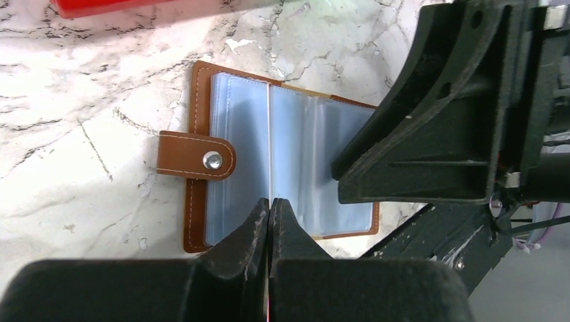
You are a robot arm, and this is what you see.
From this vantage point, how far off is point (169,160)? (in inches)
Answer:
Approximately 6.1 inches
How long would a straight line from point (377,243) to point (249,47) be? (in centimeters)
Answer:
Approximately 18.6 centimeters
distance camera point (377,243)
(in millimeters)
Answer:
Approximately 262 millimeters
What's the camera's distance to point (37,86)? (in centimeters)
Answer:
Approximately 13.7 centimeters
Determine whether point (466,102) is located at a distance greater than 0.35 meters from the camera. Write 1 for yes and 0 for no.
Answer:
0
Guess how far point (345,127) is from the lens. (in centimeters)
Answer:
Approximately 22.8 centimeters
